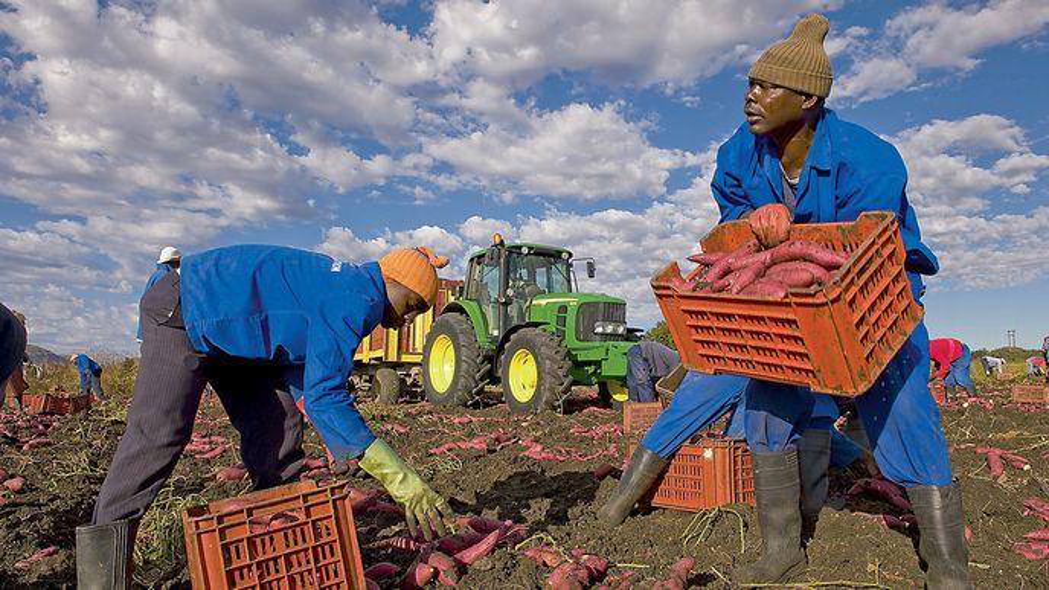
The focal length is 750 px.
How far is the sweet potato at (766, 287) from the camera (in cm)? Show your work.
Edges: (743, 288), (786, 293)
Physical span ~ 13.3 cm
Apparent span = sqrt((786 - 743)**2 + (293 - 288)**2) = 43 px
Depth = focal length * physical span / apparent span = 750 * 13.3 / 43 = 232.0 cm
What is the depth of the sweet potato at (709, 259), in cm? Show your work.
Edges: (688, 257), (726, 254)
Physical span ~ 14.8 cm
Apparent span = sqrt((726 - 688)**2 + (257 - 254)**2) = 38 px
Depth = focal length * physical span / apparent span = 750 * 14.8 / 38 = 292.1 cm
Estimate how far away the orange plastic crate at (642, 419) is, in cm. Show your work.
Edges: (622, 410), (662, 410)
Physical span ~ 31.9 cm
Apparent span = 662 - 622 = 40 px
Depth = focal length * physical span / apparent span = 750 * 31.9 / 40 = 598.1 cm
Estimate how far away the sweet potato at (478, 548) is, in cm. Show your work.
Edges: (456, 560), (510, 526)
Physical span ~ 24.7 cm
Apparent span = sqrt((510 - 456)**2 + (560 - 526)**2) = 64 px
Depth = focal length * physical span / apparent span = 750 * 24.7 / 64 = 289.5 cm
